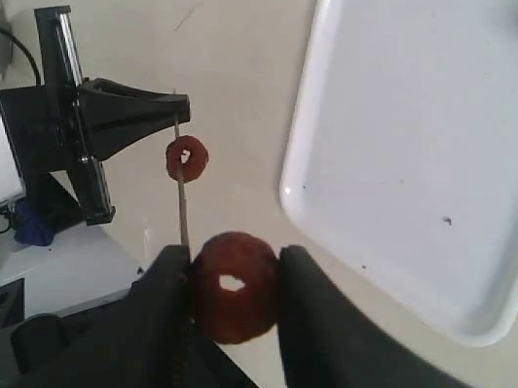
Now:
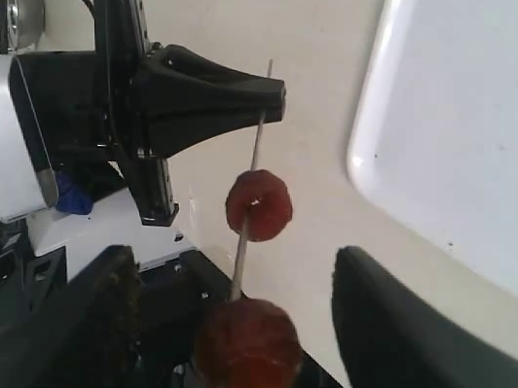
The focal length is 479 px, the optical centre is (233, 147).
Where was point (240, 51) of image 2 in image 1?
[190, 88]
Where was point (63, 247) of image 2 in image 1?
[22, 279]
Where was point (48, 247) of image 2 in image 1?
[6, 279]
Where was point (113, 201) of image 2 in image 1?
[74, 234]
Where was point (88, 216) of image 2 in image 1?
[48, 247]
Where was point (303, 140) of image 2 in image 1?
[244, 172]
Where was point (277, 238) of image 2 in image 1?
hidden
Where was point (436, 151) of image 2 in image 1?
[351, 183]
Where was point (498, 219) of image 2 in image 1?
[400, 244]
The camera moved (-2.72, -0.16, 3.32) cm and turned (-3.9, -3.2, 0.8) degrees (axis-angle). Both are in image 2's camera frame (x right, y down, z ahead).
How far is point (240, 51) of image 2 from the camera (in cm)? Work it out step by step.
In image 1: (190, 88)
Lens distortion: small
Without the rotation = (190, 88) rotated by (3.9, 3.2, -0.8) degrees = (216, 55)
Parallax in x = 216 - 240 = -24 px
Pixels from centre = 216 - 233 = -17 px
Depth = (focal length × move right - pixels from centre × move ahead) / parallax = (479 × (-2.72) - (-17) × 3.32) / (-24) = (-1302.88 - (-56.44)) / (-24) = -1246.44 / (-24) = 51.9 cm
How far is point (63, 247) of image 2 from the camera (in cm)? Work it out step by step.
In image 1: (22, 279)
Lens distortion: small
Without the rotation = (22, 279) rotated by (3.9, 3.2, -0.8) degrees = (58, 245)
Parallax in x = 58 - 63 = -5 px, too small to triangulate
Depth ≈ 134.4 cm
